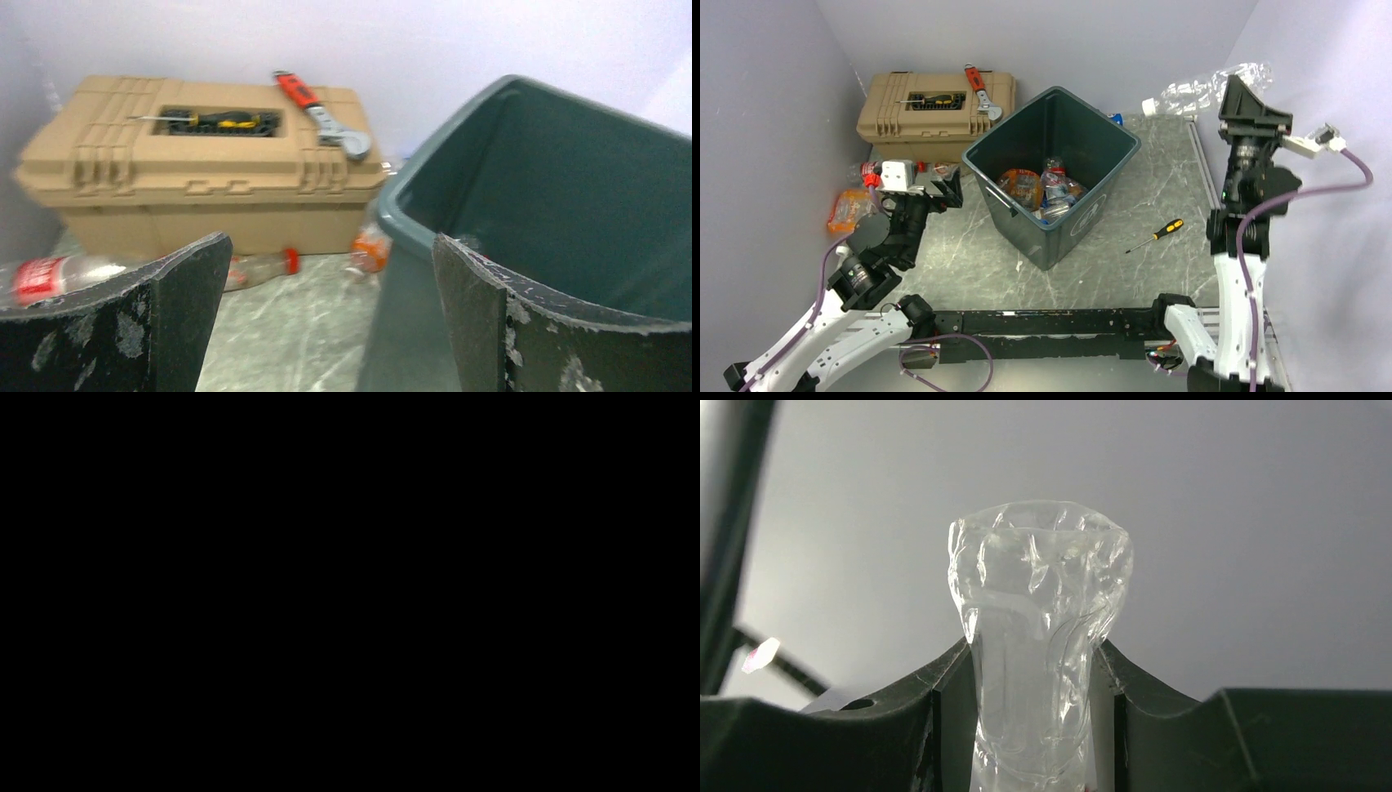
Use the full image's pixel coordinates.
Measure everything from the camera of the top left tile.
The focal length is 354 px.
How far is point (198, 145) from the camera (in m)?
0.434
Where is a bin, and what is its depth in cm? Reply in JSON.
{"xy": [571, 204], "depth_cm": 42.4}
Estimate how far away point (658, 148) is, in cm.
35.3
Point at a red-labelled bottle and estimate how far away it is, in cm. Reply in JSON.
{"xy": [57, 276], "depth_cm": 45.3}
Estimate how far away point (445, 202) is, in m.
0.397
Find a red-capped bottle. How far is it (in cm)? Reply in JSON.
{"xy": [261, 266], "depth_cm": 53.7}
